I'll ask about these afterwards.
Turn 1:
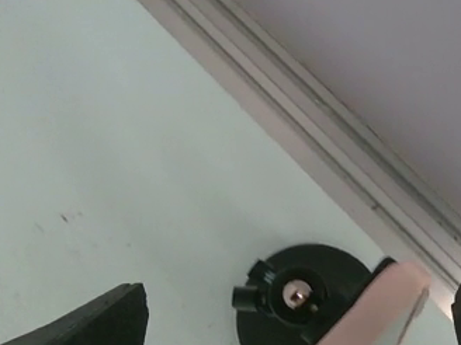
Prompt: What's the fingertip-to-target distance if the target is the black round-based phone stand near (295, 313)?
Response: I estimate 25.1 cm.

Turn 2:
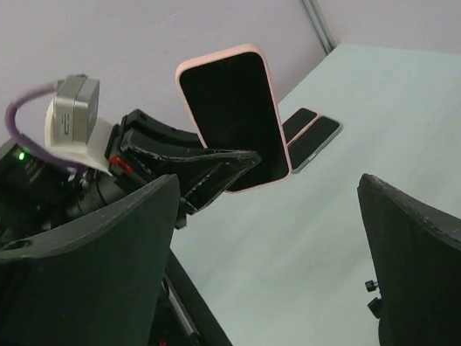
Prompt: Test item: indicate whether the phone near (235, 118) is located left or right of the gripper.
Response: left

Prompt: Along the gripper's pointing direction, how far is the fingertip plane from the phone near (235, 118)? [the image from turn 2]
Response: About 12.3 cm, forward only.

